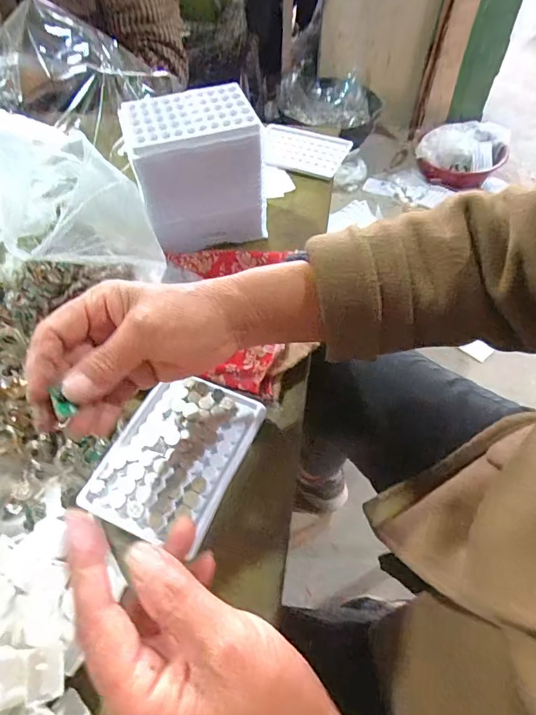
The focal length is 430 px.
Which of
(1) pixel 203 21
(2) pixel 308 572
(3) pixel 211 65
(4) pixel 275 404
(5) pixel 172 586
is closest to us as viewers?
(5) pixel 172 586

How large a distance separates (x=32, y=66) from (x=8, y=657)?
1.796ft

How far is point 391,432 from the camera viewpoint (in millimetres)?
484

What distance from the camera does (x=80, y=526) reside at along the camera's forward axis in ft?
0.64

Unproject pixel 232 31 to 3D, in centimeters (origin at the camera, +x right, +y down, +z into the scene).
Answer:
(-12.0, -111.3, 146.4)

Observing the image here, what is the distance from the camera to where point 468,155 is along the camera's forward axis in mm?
1662

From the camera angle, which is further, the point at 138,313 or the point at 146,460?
the point at 146,460

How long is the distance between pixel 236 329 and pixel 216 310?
0.076 feet

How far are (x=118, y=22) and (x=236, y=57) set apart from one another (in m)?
0.96

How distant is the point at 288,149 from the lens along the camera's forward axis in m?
0.59

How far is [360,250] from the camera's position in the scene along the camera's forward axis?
10.96 inches

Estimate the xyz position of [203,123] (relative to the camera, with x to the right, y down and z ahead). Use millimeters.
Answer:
(-60, -218, 398)

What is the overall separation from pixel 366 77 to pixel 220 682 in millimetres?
2179

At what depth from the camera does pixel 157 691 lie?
0.17 m

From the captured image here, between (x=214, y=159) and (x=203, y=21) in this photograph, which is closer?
(x=214, y=159)

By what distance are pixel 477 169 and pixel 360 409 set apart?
1.64 meters

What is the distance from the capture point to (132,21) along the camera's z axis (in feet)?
2.42

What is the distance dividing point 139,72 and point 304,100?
132.7 cm

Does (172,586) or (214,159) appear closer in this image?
(172,586)

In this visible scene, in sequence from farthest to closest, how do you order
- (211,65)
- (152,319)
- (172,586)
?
(211,65) > (152,319) > (172,586)

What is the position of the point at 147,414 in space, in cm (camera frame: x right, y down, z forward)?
(-10.0, 4.7, 35.6)

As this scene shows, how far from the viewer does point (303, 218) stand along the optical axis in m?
0.51

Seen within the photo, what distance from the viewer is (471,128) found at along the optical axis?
164.2 centimetres
